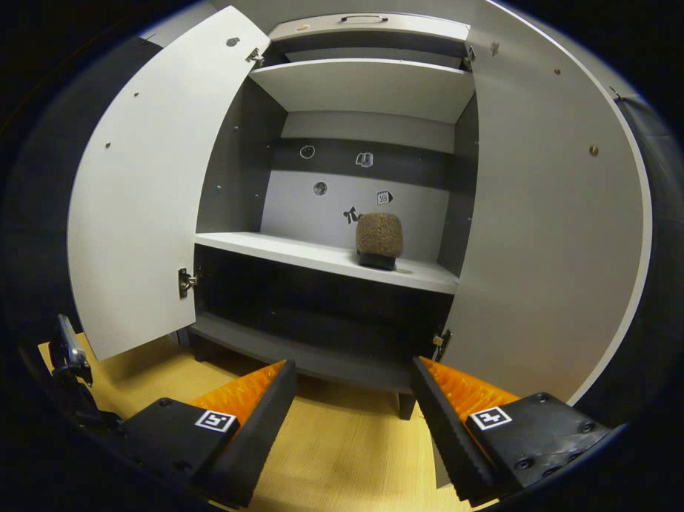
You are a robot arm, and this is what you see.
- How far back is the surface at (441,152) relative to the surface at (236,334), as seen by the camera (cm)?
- 13 cm
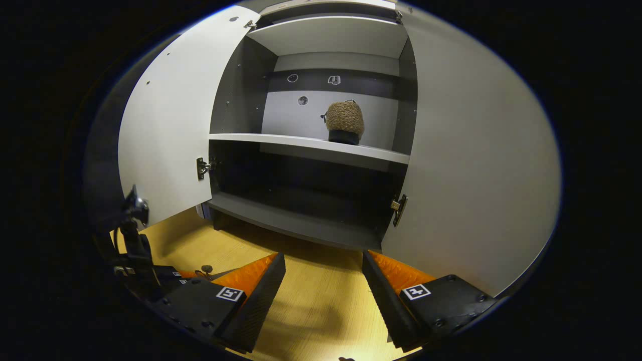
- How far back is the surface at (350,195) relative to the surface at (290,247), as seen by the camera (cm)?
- 13 cm
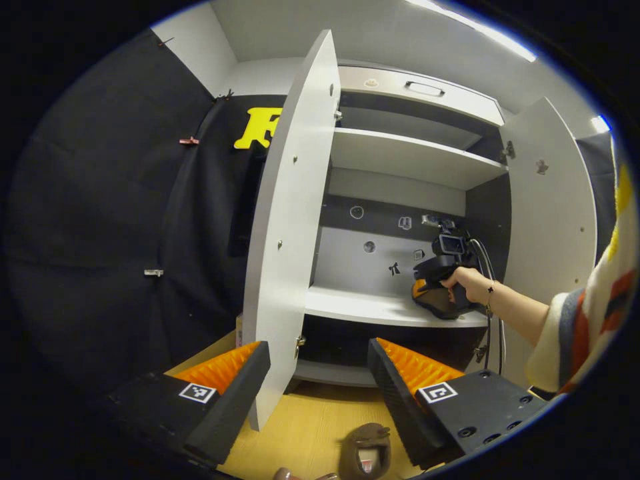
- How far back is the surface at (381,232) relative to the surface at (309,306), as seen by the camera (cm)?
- 26 cm
